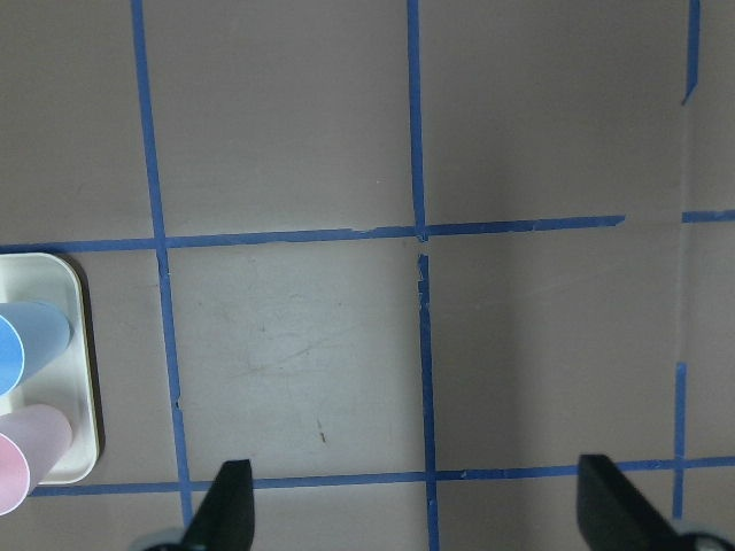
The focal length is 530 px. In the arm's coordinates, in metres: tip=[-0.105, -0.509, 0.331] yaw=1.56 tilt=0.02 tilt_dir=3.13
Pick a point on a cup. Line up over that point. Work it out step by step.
Cup: pixel (37, 431)
Spot straight below the gripper: (387, 305)
Error right in the picture ≈ -0.308 m
Error up in the picture ≈ -0.097 m
Picture right, in the arm's axes = (cos(yaw), sin(yaw)) = (cos(1.56), sin(1.56)) = (0.011, 1.000)
Picture up, in the arm's axes = (-sin(yaw), cos(yaw)) = (-1.000, 0.011)
Move = error right × picture right + error up × picture up = -0.308 × (0.011, 1.000) + (-0.097) × (-1.000, 0.011) = (0.094, -0.309) m
Goal = tip + move = (-0.105, -0.509) + (0.094, -0.309) = (-0.011, -0.818) m
Length of the move = √(0.094² + (-0.309)²) = 0.323 m
Lined up to begin with (within 0.02 m)? 0.323 ≥ 0.02, so no
